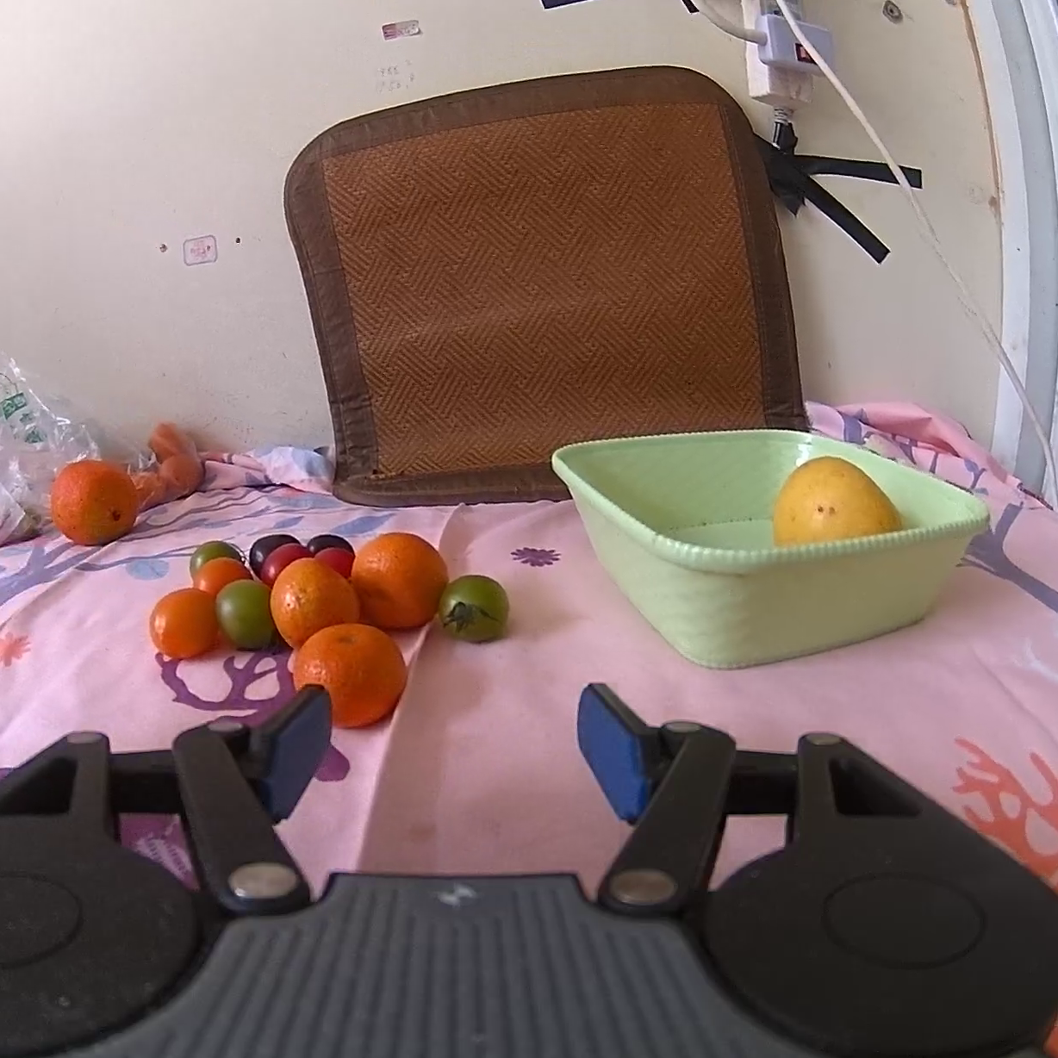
Direction check: does moving the yellow fruit @ <828, 500> to the green tomato @ <474, 608> mean going left or right in the image?
A) left
B) right
A
right or left: where does the green tray @ <675, 511> have to go to get to the green tomato @ <474, 608>?
A) left
B) right
A
Estimate the width of the green tomato @ <474, 608>: is it below 6 centimetres?
A) Yes
B) No
A
which direction in depth does the green tray @ <675, 511> travel to get to the yellow fruit @ <828, 500>: farther from the camera or closer to it?
A) closer
B) farther
A
